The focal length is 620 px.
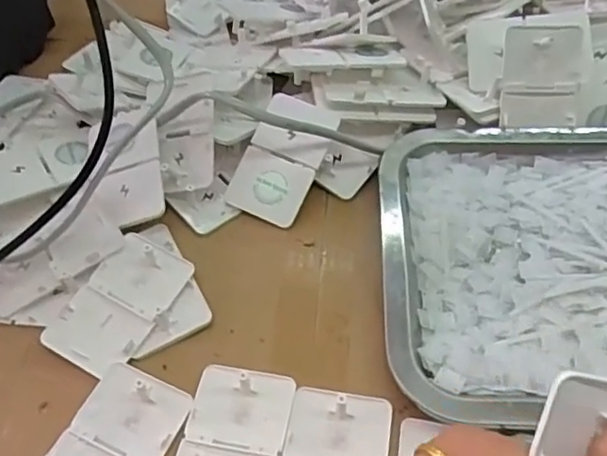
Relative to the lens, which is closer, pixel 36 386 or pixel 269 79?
pixel 36 386

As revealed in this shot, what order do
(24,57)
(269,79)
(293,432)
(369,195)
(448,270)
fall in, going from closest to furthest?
(293,432) → (448,270) → (369,195) → (269,79) → (24,57)

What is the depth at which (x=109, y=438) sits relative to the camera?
0.324 meters

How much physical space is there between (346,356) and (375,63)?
21.4cm

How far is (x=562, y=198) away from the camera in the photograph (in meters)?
0.412

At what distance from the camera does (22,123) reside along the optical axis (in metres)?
0.494

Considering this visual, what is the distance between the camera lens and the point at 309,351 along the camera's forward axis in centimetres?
35.8

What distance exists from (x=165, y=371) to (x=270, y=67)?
246 mm

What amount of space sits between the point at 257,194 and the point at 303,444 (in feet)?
0.569

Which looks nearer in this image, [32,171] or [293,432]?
[293,432]

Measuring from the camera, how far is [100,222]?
39.6cm

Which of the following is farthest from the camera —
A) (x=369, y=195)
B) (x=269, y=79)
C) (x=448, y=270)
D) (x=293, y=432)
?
(x=269, y=79)

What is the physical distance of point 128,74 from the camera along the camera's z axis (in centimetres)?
50.6

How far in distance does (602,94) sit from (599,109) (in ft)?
0.038

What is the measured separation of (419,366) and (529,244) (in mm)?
118

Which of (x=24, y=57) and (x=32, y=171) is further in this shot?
(x=24, y=57)

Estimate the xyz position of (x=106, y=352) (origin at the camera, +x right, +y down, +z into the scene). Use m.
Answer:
(-0.112, 0.071, 0.356)

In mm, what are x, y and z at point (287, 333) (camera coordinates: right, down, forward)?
(-10, 62, 367)

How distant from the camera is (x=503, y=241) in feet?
1.298

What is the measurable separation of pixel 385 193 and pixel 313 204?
53mm

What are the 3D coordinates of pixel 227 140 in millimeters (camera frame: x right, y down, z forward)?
(-53, -61, 436)

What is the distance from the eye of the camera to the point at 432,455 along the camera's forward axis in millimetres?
203

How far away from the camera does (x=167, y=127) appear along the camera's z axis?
1.429ft
